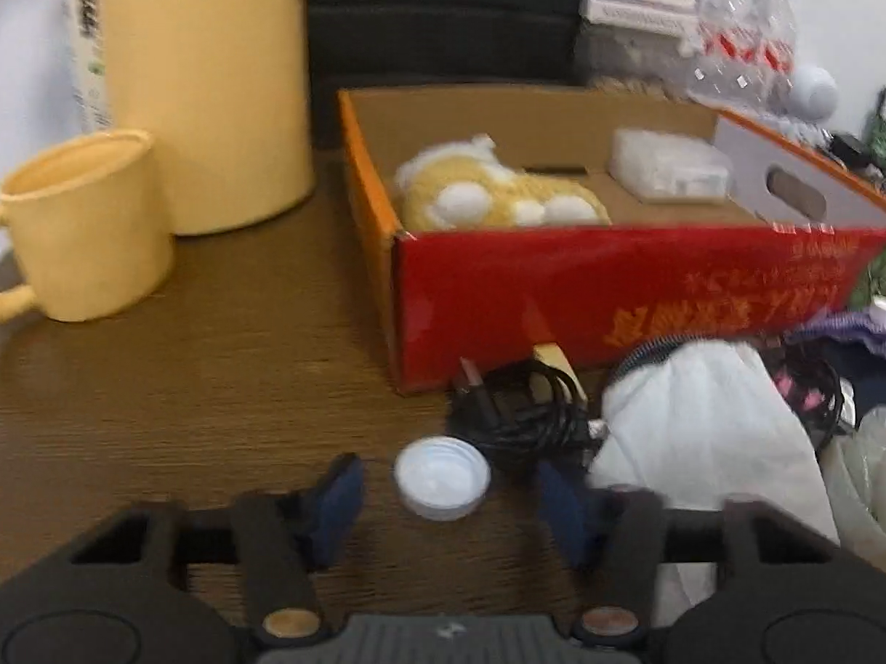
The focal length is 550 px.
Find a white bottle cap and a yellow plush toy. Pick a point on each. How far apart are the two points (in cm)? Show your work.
White bottle cap: pixel (442, 478), depth ~ 16.8 cm
Yellow plush toy: pixel (500, 195), depth ~ 25.0 cm
Difference across the image ~ 11.3 cm
Depth difference = 25.0 - 16.8 = 8.2 cm
Straight-line distance = sqrt(difference across the image**2 + depth difference**2) = sqrt(11.3**2 + 8.2**2) = 14.0 cm
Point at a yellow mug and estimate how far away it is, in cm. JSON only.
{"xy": [78, 232], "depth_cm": 21.4}
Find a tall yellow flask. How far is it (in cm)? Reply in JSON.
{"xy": [202, 43], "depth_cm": 24.4}
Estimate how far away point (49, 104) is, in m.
0.46
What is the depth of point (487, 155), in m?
0.29
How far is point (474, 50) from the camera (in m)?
0.42
